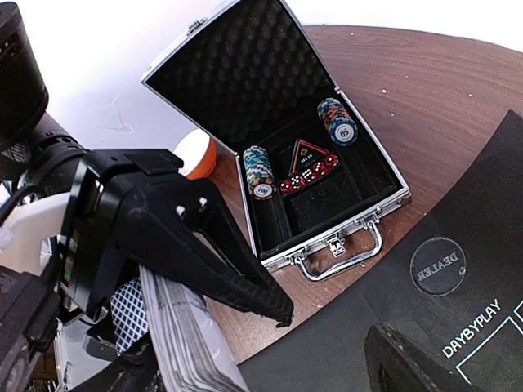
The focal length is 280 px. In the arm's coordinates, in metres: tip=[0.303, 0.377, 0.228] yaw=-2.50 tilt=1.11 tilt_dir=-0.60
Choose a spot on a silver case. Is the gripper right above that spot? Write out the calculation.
Silver case: pixel (333, 237)
Where the gripper would land: (269, 343)
Error right in the picture ≈ -0.032 m (measured parallel to the ground, though from here the point appears right of the landing spot)
Error up in the picture ≈ 0.125 m
Picture right, in the arm's axes = (cos(yaw), sin(yaw)) = (cos(-2.50), sin(-2.50)) = (-0.801, -0.598)
Picture up, in the arm's axes = (-sin(yaw), cos(yaw)) = (0.598, -0.801)
Move = error right × picture right + error up × picture up = -0.032 × (-0.801, -0.598) + 0.125 × (0.598, -0.801) = (0.100, -0.081) m
Target = tip + move = (0.303, 0.377) + (0.100, -0.081) = (0.403, 0.296) m
Distance to move = √(0.100² + (-0.081)²) = 0.129 m
Lined up (within 0.02 m)? 0.129 ≥ 0.02, so no
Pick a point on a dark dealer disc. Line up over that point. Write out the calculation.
Dark dealer disc: pixel (438, 263)
Where the gripper would land: (269, 343)
Error right in the picture ≈ 0.074 m
Error up in the picture ≈ 0.069 m
Picture right, in the arm's axes = (cos(yaw), sin(yaw)) = (cos(-2.50), sin(-2.50)) = (-0.801, -0.598)
Picture up, in the arm's axes = (-sin(yaw), cos(yaw)) = (0.598, -0.801)
Move = error right × picture right + error up × picture up = 0.074 × (-0.801, -0.598) + 0.069 × (0.598, -0.801) = (-0.018, -0.100) m
Target = tip + move = (0.303, 0.377) + (-0.018, -0.100) = (0.285, 0.277) m
Distance to move = √((-0.018)² + (-0.100)²) = 0.102 m
Lined up before moving (within 0.02 m)? 0.102 ≥ 0.02, so no
